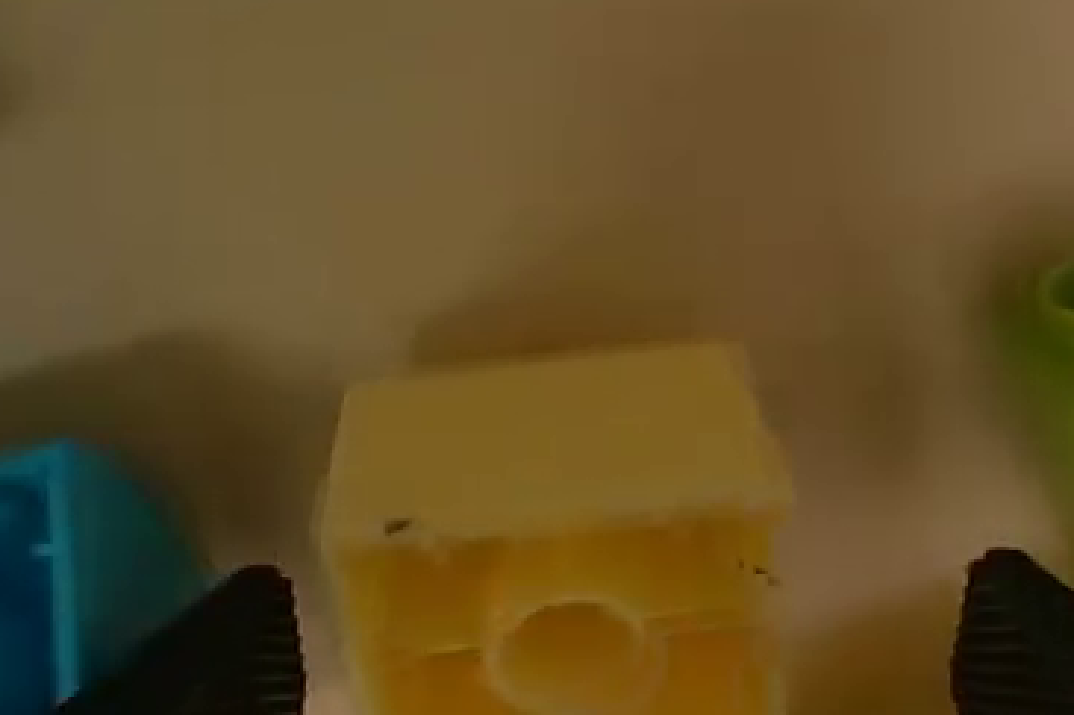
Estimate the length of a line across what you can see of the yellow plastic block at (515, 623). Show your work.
True size ~ 3.2 cm
Edge pixels: (342, 623), (772, 623)
Apparent size = 772 - 342 = 430 px
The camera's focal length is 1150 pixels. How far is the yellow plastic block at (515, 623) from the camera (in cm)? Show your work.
Depth = focal length * true size / apparent size = 1150 * 3.2 / 430 = 8.6 cm
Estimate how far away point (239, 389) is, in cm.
10.1
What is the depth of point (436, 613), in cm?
8.4
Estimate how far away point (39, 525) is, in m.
0.084
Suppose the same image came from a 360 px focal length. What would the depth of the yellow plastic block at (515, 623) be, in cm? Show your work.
Depth = focal length * true size / apparent size = 360 * 3.2 / 430 = 2.7 cm
